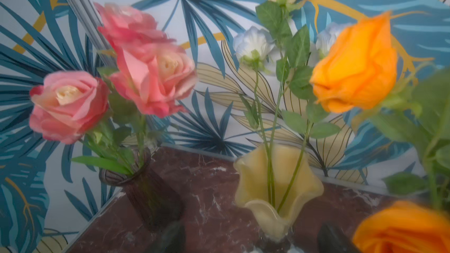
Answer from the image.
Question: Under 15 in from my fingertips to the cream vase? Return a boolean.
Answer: true

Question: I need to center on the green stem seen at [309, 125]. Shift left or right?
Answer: right

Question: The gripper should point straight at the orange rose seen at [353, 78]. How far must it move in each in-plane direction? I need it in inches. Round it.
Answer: 3 in right and 2 in up

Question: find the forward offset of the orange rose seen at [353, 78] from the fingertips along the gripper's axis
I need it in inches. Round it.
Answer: around 2 in

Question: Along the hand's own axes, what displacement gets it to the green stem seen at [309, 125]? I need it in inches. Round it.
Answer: 4 in right, 2 in down and 8 in forward

